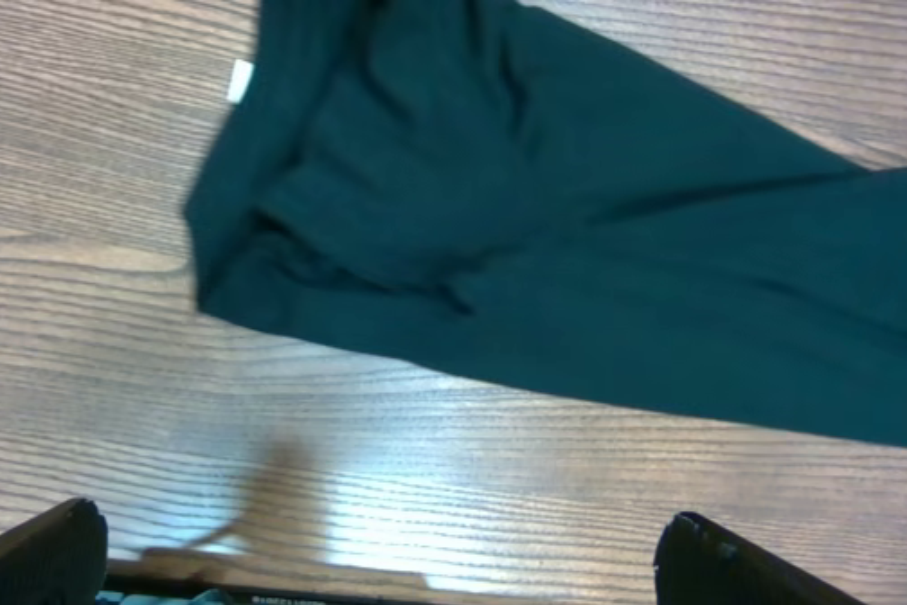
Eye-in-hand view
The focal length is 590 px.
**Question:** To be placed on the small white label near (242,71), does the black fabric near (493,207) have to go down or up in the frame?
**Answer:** Up

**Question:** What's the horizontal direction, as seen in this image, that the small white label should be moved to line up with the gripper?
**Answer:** Right

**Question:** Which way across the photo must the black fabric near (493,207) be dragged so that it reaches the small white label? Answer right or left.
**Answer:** Left

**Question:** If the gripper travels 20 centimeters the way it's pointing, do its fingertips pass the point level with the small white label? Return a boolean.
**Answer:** False

